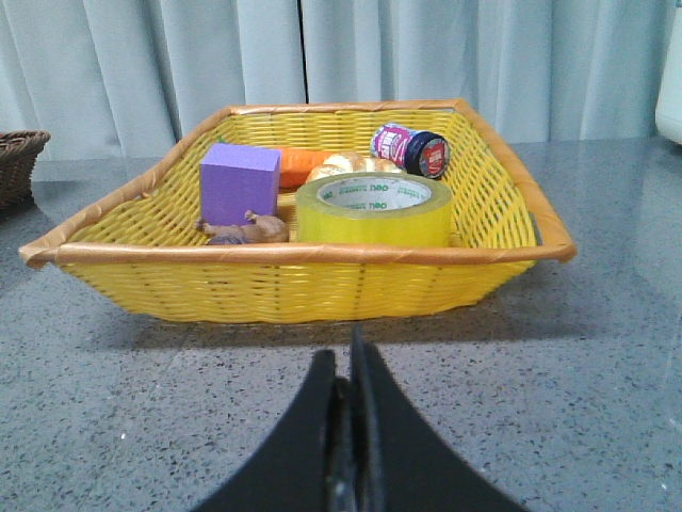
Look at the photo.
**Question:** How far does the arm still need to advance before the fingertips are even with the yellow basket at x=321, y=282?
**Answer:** 0.167m.

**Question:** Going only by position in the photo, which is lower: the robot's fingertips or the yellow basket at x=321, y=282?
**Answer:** The robot's fingertips.

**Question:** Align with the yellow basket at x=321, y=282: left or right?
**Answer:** Left.

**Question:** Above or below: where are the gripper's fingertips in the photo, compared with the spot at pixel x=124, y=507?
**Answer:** Above.

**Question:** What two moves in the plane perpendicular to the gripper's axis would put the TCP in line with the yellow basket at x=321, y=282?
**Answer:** Left 0.013m; down 0.051m.

